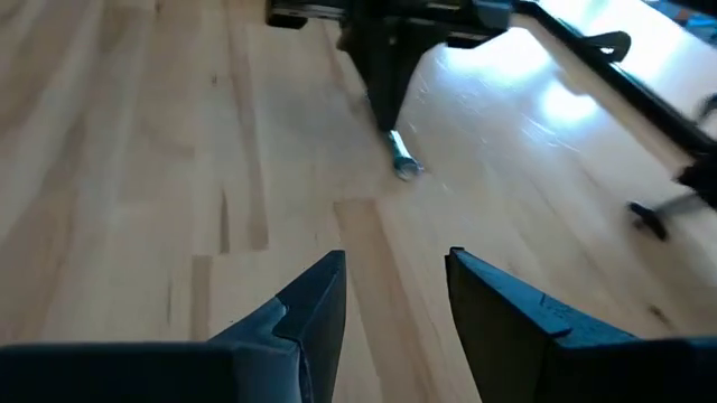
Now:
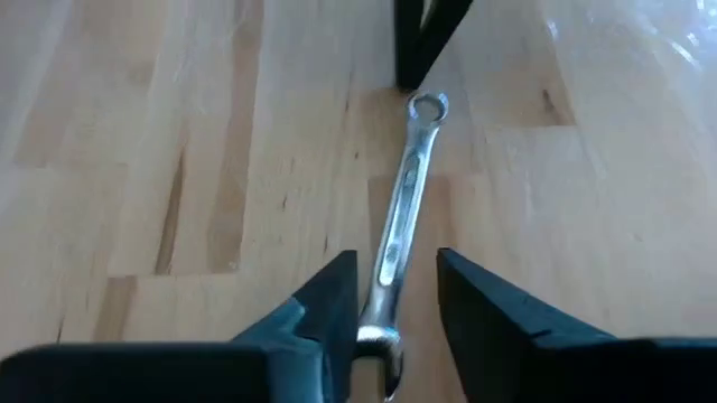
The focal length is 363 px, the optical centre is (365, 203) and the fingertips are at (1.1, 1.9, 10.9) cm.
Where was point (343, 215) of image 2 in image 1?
[323, 221]
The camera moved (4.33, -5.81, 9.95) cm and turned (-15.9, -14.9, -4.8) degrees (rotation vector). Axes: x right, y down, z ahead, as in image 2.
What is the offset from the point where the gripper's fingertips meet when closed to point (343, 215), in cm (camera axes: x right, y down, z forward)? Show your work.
In image 1: (323, 221)
Lens distortion: small
With the camera's turn undone = (323, 221) rotated by (15.9, 14.9, 4.8) degrees = (422, 119)
Disparity in y = 119 − 215 = -96 px
Pixels from centre = 119 − 203 = -84 px
Depth = (focal length × move down − pixels from centre × move ahead) / disparity = (363 × (-5.81) − (-84) × 9.95) / (-96) = (-2109.03 − (-835.8)) / (-96) = -1273.23 / (-96) = 13.3 cm
Right of the camera = (x − centre x) × depth / focal length = (343 − 365) × 13.3 / 363 = -0.8 cm
Down from the camera = (y − centre y) × depth / focal length = (215 − 203) × 13.3 / 363 = 0.4 cm
From the fingertips = (right, down, depth) − fingertips = (-0.8, 0.4, 13.3) − (1.1, 1.9, 10.9) = (-1.9, -1.5, 2.4) cm
Between the fingers? no
